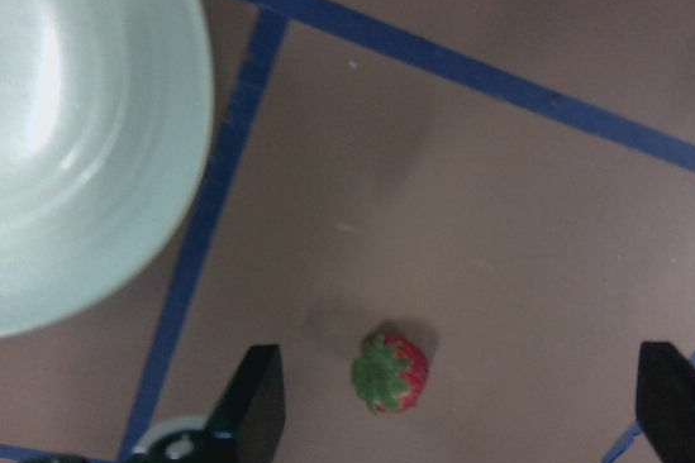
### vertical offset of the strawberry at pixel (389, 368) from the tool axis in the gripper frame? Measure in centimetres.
down: 3.9 cm

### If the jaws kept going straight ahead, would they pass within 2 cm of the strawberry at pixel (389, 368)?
nope

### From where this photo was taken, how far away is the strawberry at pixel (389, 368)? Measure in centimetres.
23.7 cm

